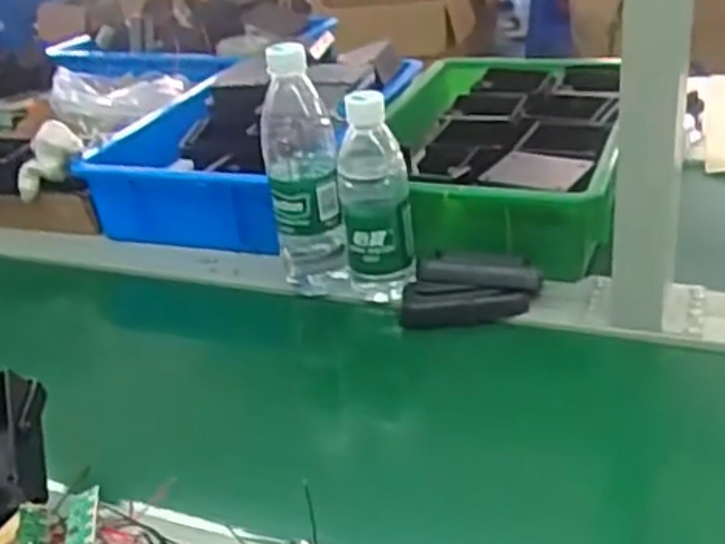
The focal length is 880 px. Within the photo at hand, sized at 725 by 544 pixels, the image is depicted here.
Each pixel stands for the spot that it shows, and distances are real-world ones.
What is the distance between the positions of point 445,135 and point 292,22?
0.578 m

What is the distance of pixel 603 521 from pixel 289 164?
1.570 ft

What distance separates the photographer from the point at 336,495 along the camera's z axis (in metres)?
0.964

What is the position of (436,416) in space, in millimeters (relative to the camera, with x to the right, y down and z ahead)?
(73, 142, 867)

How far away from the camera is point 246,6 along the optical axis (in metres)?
1.388

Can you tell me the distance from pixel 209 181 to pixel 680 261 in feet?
1.776

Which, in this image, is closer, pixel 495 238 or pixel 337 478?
pixel 495 238

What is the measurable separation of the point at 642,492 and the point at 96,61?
104.8 cm

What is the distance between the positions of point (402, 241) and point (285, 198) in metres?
0.111

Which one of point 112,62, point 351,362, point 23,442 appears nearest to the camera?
point 23,442

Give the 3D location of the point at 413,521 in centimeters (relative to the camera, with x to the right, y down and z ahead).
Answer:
(5.4, 26.4, 93.0)

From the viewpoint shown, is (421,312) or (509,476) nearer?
(421,312)

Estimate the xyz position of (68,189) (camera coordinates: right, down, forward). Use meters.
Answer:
(-0.333, -0.094, 0.995)

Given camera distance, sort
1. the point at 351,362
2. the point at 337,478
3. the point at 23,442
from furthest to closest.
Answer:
the point at 337,478, the point at 351,362, the point at 23,442

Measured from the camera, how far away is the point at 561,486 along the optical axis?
0.891 meters

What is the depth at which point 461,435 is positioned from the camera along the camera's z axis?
875 mm

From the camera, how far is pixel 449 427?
0.872 m

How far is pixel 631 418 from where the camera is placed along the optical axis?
0.846m

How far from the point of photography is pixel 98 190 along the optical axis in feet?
3.113

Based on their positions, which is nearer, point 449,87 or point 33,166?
point 33,166

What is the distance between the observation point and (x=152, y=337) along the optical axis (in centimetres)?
118.3

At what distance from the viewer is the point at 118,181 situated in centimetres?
91.8

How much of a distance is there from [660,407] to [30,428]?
562mm
